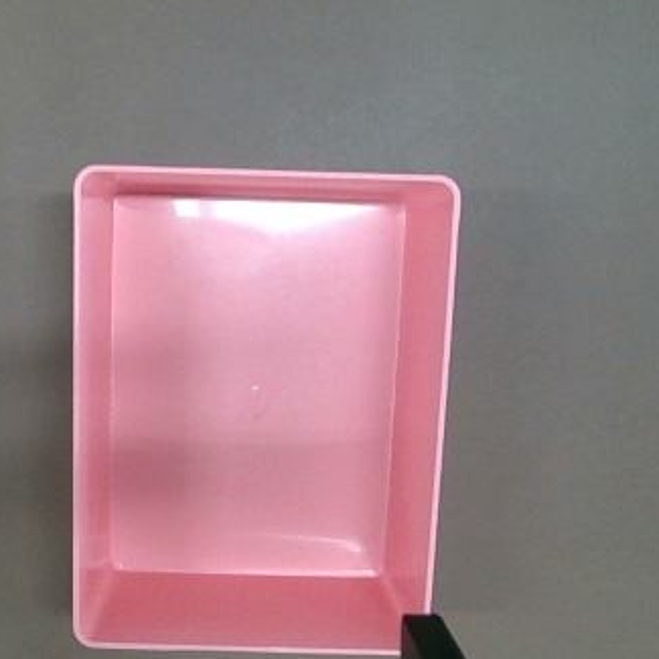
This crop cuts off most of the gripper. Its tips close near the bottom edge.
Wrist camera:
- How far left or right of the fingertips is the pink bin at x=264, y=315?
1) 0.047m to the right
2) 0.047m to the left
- 1)
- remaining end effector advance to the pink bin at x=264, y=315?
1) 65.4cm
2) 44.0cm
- 2)
